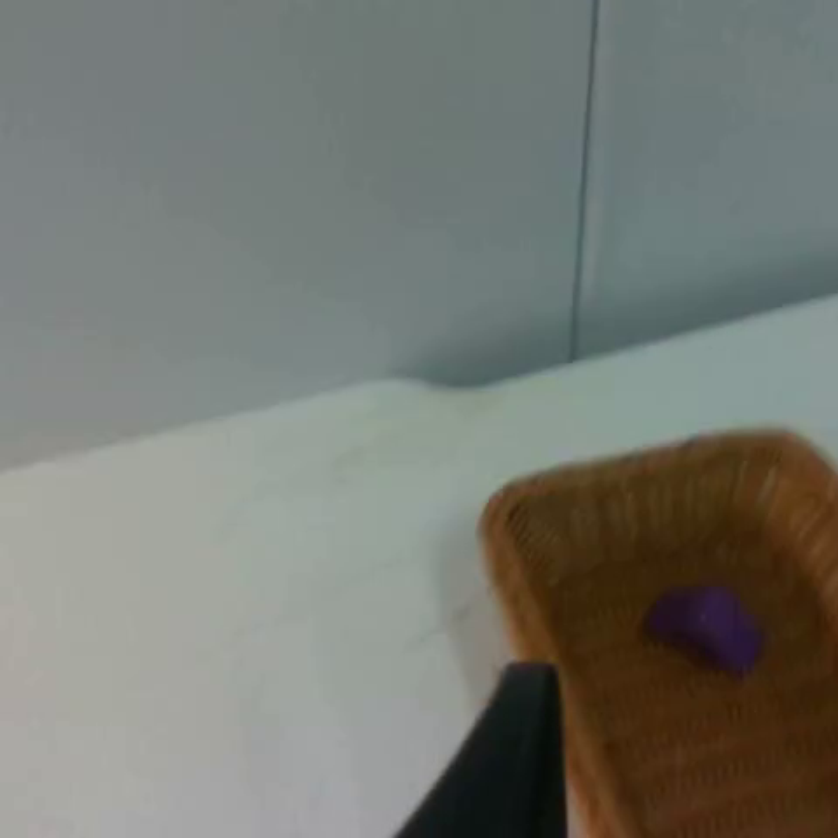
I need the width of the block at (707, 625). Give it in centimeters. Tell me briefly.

The block at (707, 625) has a width of 3.8 centimeters.

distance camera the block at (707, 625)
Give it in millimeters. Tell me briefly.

Along the camera's viewing axis, the block at (707, 625) is 549 millimeters out.

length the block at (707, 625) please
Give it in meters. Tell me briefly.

Lengthwise, the block at (707, 625) comes in at around 0.057 meters.

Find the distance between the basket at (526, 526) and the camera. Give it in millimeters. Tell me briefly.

Relative to the camera, the basket at (526, 526) sits at a depth of 571 millimeters.

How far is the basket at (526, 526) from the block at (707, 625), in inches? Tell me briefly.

The real-world distance between the basket at (526, 526) and the block at (707, 625) is approximately 4.3 inches.

